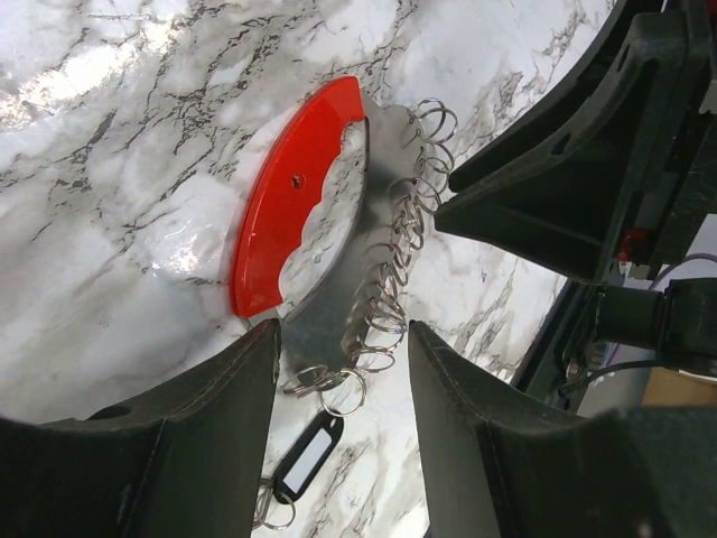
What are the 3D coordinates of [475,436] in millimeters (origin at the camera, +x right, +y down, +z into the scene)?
(16, 23, 61)

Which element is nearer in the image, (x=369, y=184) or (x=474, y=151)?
(x=369, y=184)

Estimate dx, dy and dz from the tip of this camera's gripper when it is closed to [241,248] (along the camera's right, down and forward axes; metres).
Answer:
(-0.040, -0.029, 0.021)

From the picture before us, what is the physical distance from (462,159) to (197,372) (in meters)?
0.229

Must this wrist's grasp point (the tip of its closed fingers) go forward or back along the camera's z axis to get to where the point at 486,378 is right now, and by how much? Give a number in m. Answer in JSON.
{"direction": "back", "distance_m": 0.055}

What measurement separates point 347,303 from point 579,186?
115mm

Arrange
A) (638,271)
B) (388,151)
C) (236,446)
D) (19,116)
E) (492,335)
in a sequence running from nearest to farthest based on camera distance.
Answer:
(236,446) → (19,116) → (638,271) → (388,151) → (492,335)

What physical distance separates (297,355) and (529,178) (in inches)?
4.91

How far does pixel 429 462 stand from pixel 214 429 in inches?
2.02

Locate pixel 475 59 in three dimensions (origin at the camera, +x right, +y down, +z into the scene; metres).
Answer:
(0.073, -0.137, 0.279)

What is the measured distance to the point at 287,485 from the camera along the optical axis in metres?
0.200

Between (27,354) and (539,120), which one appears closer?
(27,354)

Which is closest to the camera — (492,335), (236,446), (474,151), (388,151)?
(236,446)

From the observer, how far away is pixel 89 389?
140mm

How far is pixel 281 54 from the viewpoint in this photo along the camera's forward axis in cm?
17.8

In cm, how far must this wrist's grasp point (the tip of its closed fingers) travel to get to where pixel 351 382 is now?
8.8

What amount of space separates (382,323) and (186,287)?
0.113 m

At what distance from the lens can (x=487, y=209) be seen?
7.71 inches

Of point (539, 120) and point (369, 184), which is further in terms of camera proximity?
point (369, 184)

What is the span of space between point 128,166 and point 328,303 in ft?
0.341

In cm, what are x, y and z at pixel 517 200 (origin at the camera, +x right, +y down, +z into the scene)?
(6.6, -3.1, 18.4)

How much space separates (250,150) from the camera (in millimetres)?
173

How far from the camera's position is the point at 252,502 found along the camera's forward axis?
0.110m

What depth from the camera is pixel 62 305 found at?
133mm

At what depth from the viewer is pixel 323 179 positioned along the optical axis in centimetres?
19.7

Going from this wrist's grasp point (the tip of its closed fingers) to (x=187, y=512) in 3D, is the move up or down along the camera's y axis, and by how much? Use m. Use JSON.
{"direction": "down", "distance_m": 0.020}

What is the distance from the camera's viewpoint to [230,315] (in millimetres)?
174
